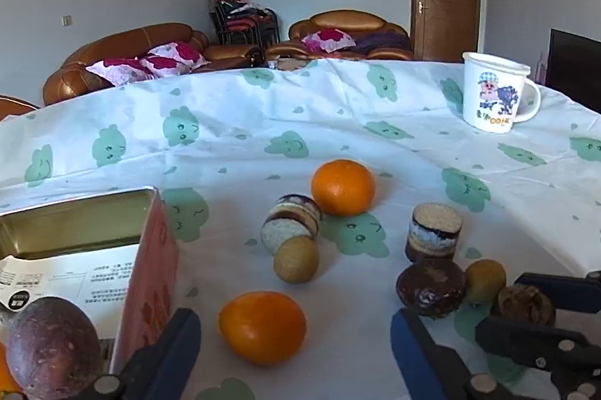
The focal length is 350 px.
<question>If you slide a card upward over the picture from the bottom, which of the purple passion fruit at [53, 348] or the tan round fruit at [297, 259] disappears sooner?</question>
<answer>The purple passion fruit</answer>
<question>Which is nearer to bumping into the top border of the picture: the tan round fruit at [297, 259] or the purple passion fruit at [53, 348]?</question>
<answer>The tan round fruit</answer>
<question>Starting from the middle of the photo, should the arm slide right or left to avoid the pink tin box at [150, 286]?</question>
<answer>Right</answer>
